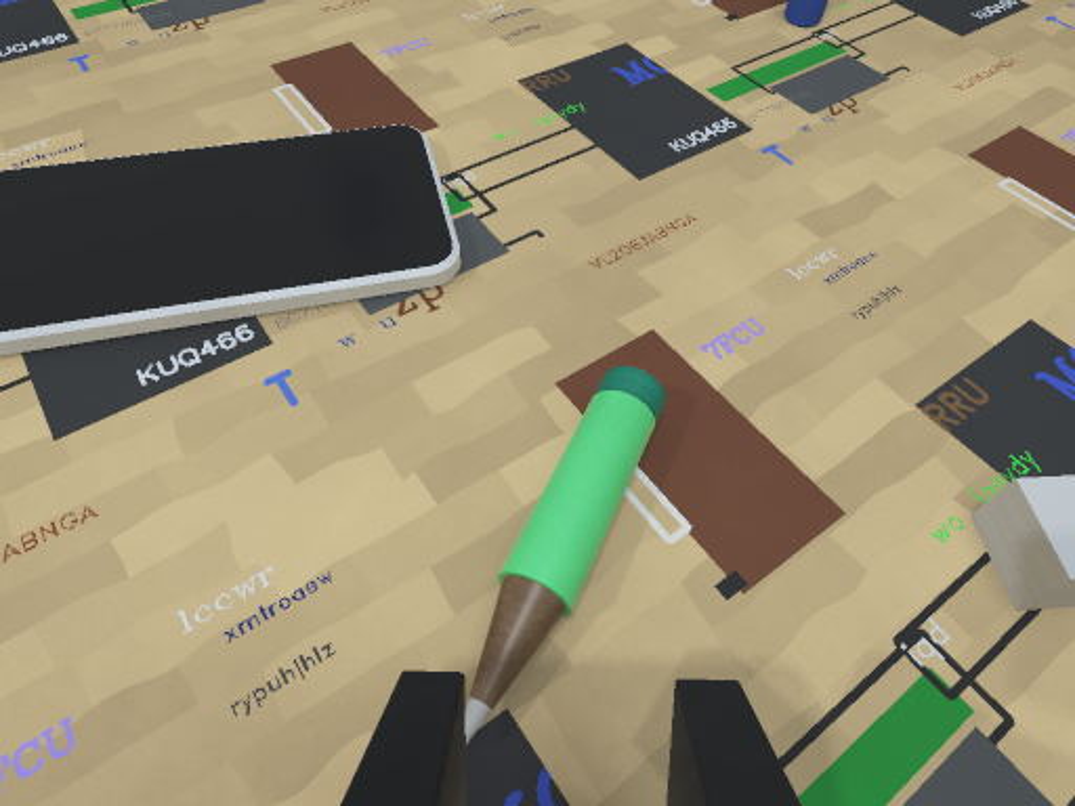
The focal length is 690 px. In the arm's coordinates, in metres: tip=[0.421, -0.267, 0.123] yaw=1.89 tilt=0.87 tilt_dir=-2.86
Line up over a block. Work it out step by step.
Block: pixel (1031, 540)
Spot straight below the gripper: (547, 790)
Error right in the image ≈ 0.105 m
Error up in the image ≈ 0.051 m
Image right, in the arm's axes = (cos(yaw), sin(yaw)) = (cos(1.89), sin(1.89)) = (-0.314, 0.949)
Image up, in the arm's axes = (-sin(yaw), cos(yaw)) = (-0.949, -0.314)
Move = error right · image right + error up · image up = 0.105 · (-0.314, 0.949) + 0.051 · (-0.949, -0.314) = (-0.081, 0.084) m
Target = tip + move = (0.421, -0.267) + (-0.081, 0.084) = (0.340, -0.183) m
Distance to move = √((-0.081)² + 0.084²) = 0.117 m
Lined up to begin with (within 0.02 m)? 0.117 ≥ 0.02, so no
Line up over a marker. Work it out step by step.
Marker: pixel (565, 532)
Spot straight below the gripper: (547, 790)
Error right in the image ≈ 0.002 m
Error up in the image ≈ 0.047 m
Image right, in the arm's axes = (cos(yaw), sin(yaw)) = (cos(1.89), sin(1.89)) = (-0.314, 0.949)
Image up, in the arm's axes = (-sin(yaw), cos(yaw)) = (-0.949, -0.314)
Move = error right · image right + error up · image up = 0.002 · (-0.314, 0.949) + 0.047 · (-0.949, -0.314) = (-0.045, -0.013) m
Target = tip + move = (0.421, -0.267) + (-0.045, -0.013) = (0.376, -0.280) m
Distance to move = √((-0.045)² + (-0.013)²) = 0.047 m
Lined up to begin with (within 0.02 m)? 0.047 ≥ 0.02, so no
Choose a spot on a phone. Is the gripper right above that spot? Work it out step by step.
Phone: pixel (217, 234)
Spot straight below the gripper: (547, 790)
Error right in the image ≈ -0.103 m
Error up in the image ≈ 0.144 m
Image right, in the arm's axes = (cos(yaw), sin(yaw)) = (cos(1.89), sin(1.89)) = (-0.314, 0.949)
Image up, in the arm's axes = (-sin(yaw), cos(yaw)) = (-0.949, -0.314)
Move = error right · image right + error up · image up = -0.103 · (-0.314, 0.949) + 0.144 · (-0.949, -0.314) = (-0.104, -0.143) m
Target = tip + move = (0.421, -0.267) + (-0.104, -0.143) = (0.317, -0.410) m
Distance to move = √((-0.104)² + (-0.143)²) = 0.177 m
Lined up (within 0.02 m)? 0.177 ≥ 0.02, so no
